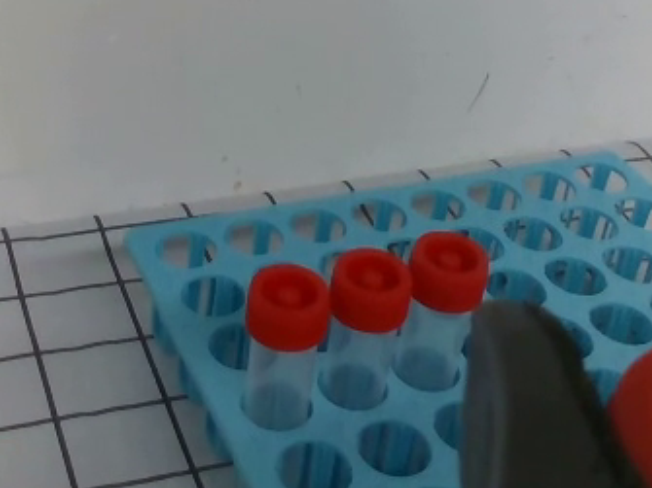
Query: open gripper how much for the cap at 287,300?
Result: Just about 2.9 cm.
